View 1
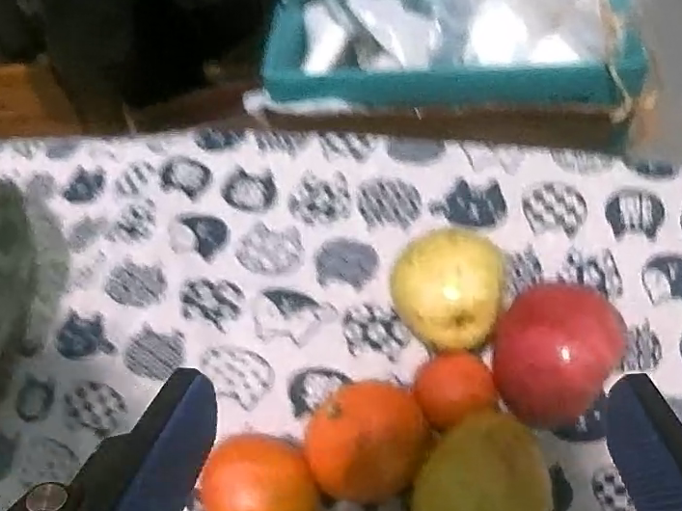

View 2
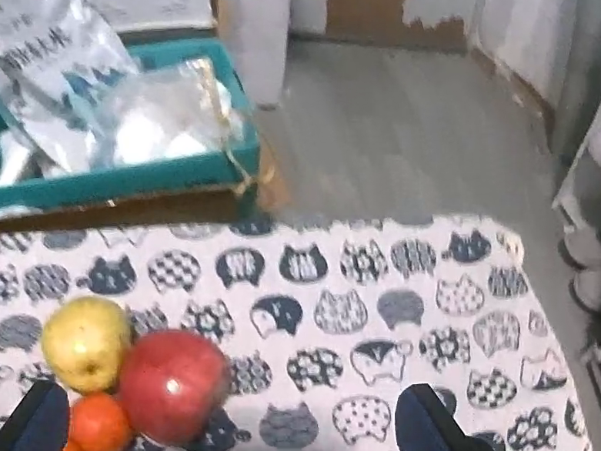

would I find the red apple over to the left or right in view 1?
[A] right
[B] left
[A]
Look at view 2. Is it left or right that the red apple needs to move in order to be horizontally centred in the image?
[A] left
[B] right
[B]
